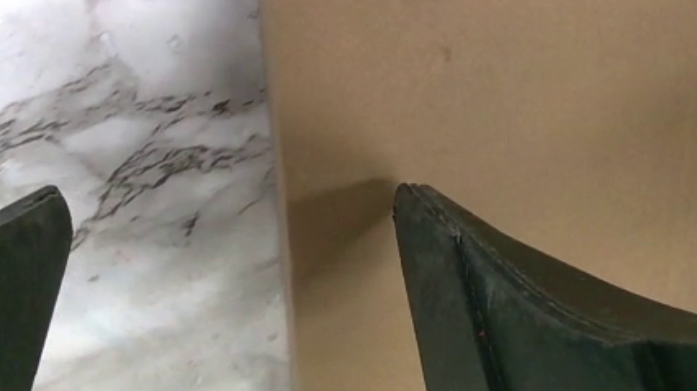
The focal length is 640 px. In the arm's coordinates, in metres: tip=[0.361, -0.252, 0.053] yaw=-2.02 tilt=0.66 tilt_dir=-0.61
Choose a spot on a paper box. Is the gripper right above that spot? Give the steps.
Paper box: pixel (501, 12)
Where the gripper would land: (221, 158)
Gap right in the picture ≈ 0.063 m
Gap up in the picture ≈ 0.042 m
Picture right, in the arm's axes = (cos(yaw), sin(yaw)) = (cos(-2.02), sin(-2.02)) = (-0.434, -0.901)
Picture up, in the arm's axes = (-sin(yaw), cos(yaw)) = (0.901, -0.434)
Move = gap right · picture right + gap up · picture up = 0.063 · (-0.434, -0.901) + 0.042 · (0.901, -0.434) = (0.010, -0.075) m
Goal = tip + move = (0.361, -0.252) + (0.010, -0.075) = (0.371, -0.327) m
Length of the move = √(0.010² + (-0.075)²) = 0.076 m
Lined up (within 0.02 m)? 0.076 ≥ 0.02, so no
